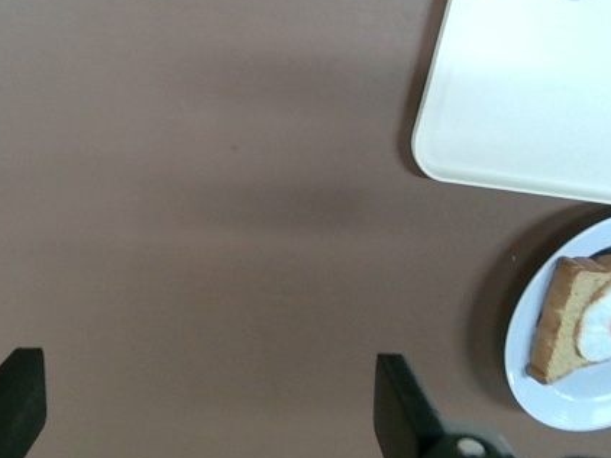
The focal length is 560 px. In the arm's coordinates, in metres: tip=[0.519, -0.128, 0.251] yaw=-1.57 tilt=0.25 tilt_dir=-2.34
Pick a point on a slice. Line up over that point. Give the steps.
Slice: pixel (607, 302)
Going straight down, the gripper lands at: (166, 168)
Error right in the picture ≈ 0.353 m
Error up in the picture ≈ -0.129 m
Picture right, in the arm's axes = (cos(yaw), sin(yaw)) = (cos(-1.57), sin(-1.57)) = (0.001, -1.000)
Picture up, in the arm's axes = (-sin(yaw), cos(yaw)) = (1.000, 0.001)
Move = error right × picture right + error up × picture up = 0.353 × (0.001, -1.000) + (-0.129) × (1.000, 0.001) = (-0.129, -0.353) m
New position = tip + move = (0.519, -0.128) + (-0.129, -0.353) = (0.390, -0.481) m
Length of the move = √((-0.129)² + (-0.353)²) = 0.376 m
Already lined up (within 0.02 m)? 0.376 ≥ 0.02, so no
